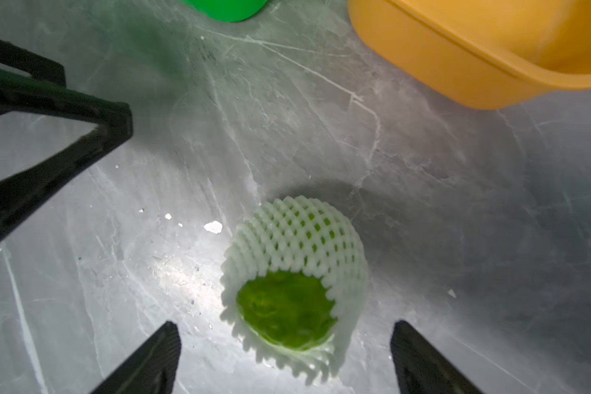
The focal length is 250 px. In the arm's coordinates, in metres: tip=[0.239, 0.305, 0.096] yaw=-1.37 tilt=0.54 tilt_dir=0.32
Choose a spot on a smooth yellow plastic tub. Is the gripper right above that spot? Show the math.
Smooth yellow plastic tub: pixel (549, 35)
Going straight down, the gripper lands at: (287, 279)
Error right in the image ≈ 0.182 m
Error up in the image ≈ 0.163 m
Image right, in the arm's axes = (cos(yaw), sin(yaw)) = (cos(-1.37), sin(-1.37)) = (0.199, -0.980)
Image up, in the arm's axes = (-sin(yaw), cos(yaw)) = (0.980, 0.199)
Move = error right × image right + error up × image up = 0.182 × (0.199, -0.980) + 0.163 × (0.980, 0.199) = (0.196, -0.146) m
New position = tip + move = (0.239, 0.305) + (0.196, -0.146) = (0.435, 0.159) m
Length of the move = √(0.196² + (-0.146)²) = 0.244 m
Lined up (within 0.02 m)? 0.244 ≥ 0.02, so no
